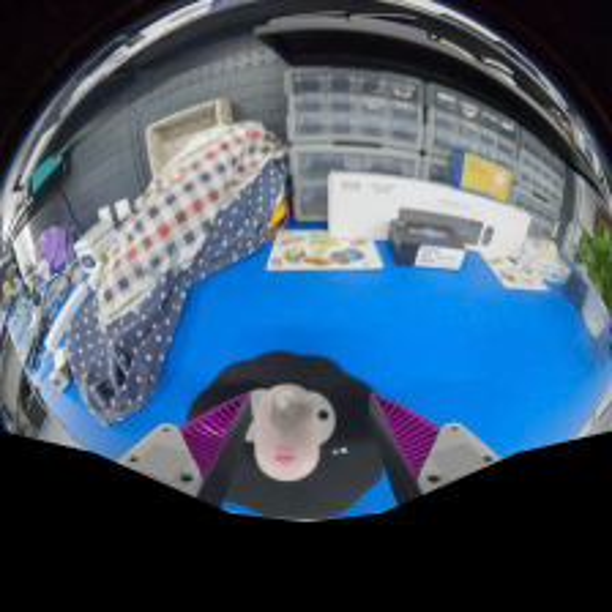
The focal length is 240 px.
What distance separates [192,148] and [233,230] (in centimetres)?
24.5

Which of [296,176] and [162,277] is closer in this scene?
[162,277]

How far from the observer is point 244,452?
0.203 meters

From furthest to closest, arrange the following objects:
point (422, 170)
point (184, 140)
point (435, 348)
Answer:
point (184, 140) → point (422, 170) → point (435, 348)

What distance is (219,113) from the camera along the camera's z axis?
1.349 feet

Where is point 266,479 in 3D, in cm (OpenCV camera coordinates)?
(-3.9, 16.8, 18.2)

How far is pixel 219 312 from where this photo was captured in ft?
1.167

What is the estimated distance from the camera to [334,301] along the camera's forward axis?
362 millimetres

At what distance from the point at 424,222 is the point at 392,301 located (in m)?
0.223

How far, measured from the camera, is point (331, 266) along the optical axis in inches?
16.78

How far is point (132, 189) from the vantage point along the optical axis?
63.5 centimetres

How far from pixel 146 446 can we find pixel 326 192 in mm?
536

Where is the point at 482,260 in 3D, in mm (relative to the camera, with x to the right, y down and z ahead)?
(411, -104, 440)

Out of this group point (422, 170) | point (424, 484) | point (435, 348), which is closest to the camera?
point (424, 484)

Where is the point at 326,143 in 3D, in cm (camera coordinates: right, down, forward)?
(4.2, -33.9, 41.6)

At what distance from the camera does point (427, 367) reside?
267mm

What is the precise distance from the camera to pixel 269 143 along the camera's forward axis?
46.3 centimetres

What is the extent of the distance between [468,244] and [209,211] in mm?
562

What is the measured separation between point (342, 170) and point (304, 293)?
11.43 inches

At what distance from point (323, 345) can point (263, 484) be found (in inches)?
7.30

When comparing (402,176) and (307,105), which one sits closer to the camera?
(307,105)

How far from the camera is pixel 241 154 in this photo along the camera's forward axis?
410mm

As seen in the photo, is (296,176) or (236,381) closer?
(236,381)
